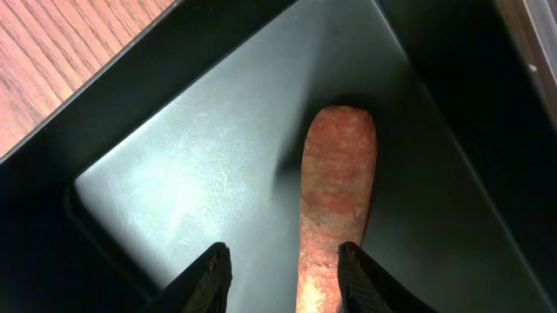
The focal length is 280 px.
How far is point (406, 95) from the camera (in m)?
0.11
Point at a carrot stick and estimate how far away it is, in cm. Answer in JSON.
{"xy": [336, 188], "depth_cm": 9.8}
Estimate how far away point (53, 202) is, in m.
0.13
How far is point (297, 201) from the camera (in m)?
0.13
